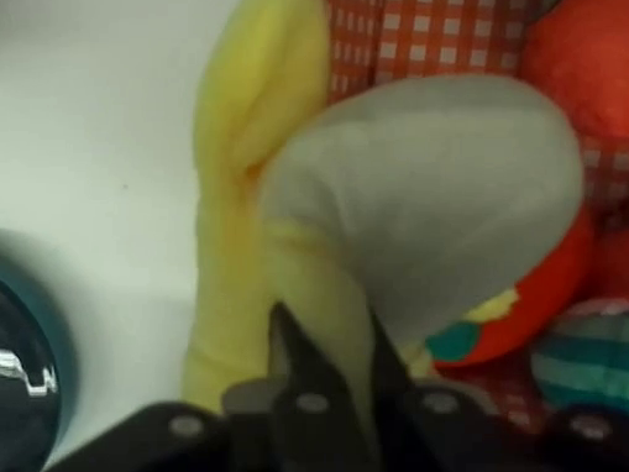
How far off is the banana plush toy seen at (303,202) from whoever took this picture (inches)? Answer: The camera is 6.2 in from the banana plush toy seen at (303,202).
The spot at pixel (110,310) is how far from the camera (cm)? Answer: Close to 38.2 cm.
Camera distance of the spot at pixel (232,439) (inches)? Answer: Roughly 5.0 in from the viewpoint.
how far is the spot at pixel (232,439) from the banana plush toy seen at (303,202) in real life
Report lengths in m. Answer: That's roughly 0.047 m.
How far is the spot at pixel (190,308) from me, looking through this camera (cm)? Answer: It's about 38.0 cm away.
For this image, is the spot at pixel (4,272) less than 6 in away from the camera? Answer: nope
